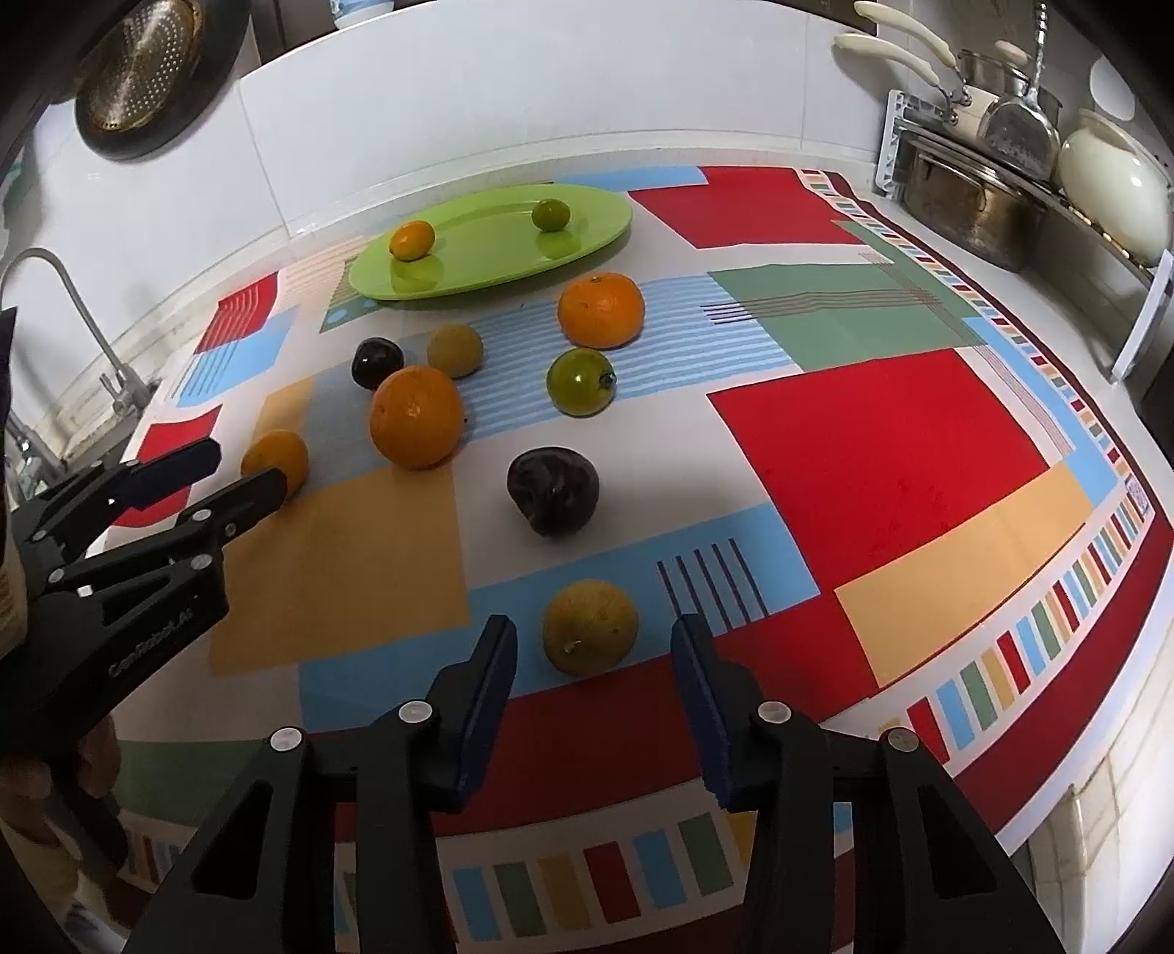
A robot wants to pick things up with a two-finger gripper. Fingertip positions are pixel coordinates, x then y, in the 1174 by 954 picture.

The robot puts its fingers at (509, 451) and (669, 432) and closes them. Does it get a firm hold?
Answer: No

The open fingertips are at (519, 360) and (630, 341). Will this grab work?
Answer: No

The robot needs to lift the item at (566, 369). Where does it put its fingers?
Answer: [[519, 406], [644, 389]]

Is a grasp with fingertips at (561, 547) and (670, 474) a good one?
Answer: No

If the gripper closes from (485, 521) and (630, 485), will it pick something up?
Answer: Yes

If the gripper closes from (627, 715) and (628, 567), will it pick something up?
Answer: Yes

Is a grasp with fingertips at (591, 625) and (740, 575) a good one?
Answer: No

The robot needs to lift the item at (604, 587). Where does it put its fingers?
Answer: [[511, 657], [670, 616]]

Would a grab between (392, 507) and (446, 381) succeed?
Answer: Yes

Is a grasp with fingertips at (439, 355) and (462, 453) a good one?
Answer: No

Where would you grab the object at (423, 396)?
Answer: [[351, 473], [508, 408]]

